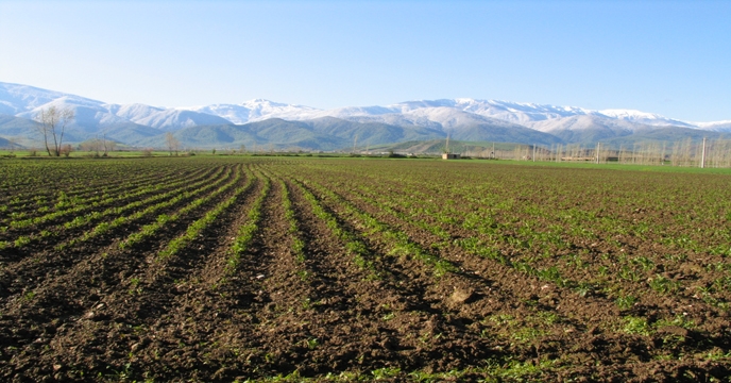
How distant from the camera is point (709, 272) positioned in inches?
436

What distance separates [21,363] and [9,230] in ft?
37.5

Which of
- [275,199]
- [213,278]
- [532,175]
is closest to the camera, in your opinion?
[213,278]

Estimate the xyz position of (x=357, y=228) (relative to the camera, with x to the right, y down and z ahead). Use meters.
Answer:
(-0.31, 1.41, 17.81)

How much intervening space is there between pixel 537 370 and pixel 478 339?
1.39 metres

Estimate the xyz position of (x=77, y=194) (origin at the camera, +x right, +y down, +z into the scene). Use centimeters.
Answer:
(-1673, 15, 2677)

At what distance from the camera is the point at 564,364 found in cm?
646

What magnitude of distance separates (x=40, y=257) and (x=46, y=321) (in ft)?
16.4

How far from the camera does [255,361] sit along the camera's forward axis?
6617 millimetres

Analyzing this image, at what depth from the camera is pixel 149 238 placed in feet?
48.7

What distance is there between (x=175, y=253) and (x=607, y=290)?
1092 centimetres

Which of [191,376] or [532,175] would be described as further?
[532,175]

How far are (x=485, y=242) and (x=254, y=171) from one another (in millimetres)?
49023

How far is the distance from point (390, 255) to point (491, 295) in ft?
13.4

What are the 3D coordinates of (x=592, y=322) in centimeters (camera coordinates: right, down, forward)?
(400, 231, 814)

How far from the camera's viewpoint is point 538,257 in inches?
497

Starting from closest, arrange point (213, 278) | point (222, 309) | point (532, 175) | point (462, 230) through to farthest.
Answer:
point (222, 309)
point (213, 278)
point (462, 230)
point (532, 175)

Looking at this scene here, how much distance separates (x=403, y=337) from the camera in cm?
752

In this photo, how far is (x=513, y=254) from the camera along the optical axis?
13000 mm

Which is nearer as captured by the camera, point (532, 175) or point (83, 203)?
point (83, 203)

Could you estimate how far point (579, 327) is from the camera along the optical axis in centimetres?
797

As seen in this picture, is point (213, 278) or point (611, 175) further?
point (611, 175)

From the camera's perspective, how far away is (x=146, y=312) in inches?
336
